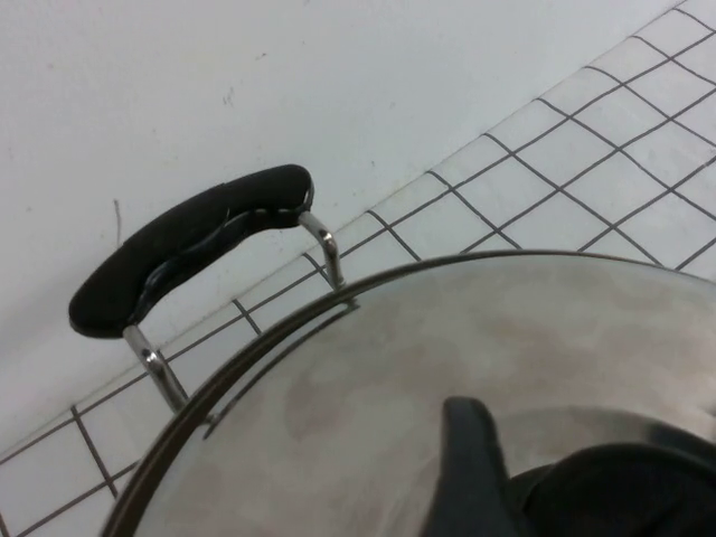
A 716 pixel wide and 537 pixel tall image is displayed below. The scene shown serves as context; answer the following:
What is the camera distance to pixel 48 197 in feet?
0.955

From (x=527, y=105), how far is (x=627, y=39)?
0.324ft

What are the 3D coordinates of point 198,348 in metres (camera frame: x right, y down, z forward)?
(-0.091, 0.042, 0.397)

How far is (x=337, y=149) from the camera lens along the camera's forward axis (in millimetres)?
387

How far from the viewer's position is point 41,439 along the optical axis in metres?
0.369

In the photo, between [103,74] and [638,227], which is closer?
[103,74]

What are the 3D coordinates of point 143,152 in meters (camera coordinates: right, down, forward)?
(-0.095, -0.056, 0.306)

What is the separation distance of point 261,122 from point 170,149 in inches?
1.92

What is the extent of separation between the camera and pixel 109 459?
358mm

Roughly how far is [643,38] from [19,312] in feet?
1.452

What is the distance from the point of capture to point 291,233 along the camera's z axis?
0.412m

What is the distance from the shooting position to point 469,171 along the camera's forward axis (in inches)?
17.54

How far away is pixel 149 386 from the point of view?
0.384 metres

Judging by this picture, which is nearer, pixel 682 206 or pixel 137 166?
pixel 137 166

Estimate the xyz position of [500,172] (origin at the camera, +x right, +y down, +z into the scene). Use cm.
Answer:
(9.5, -6.8, 43.9)

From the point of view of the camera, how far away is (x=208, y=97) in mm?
309

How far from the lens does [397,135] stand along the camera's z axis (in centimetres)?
41.2

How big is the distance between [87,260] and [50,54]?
0.348 ft

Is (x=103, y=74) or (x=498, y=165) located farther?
(x=498, y=165)

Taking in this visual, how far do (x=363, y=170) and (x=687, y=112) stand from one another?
0.223 m
